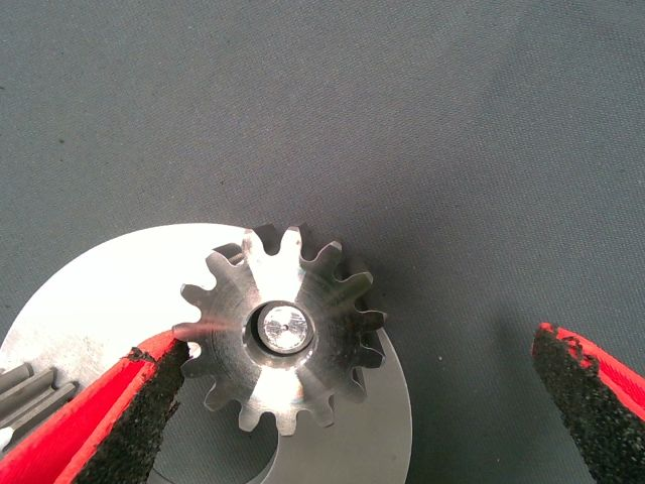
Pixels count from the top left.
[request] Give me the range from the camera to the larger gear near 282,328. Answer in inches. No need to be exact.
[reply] 4 in.
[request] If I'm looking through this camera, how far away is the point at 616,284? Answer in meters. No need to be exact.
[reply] 0.13 m.
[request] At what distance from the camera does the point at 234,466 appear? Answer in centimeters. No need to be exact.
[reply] 13 cm.
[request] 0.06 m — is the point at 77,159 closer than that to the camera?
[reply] No.
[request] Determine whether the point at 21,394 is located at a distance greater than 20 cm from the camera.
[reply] No.
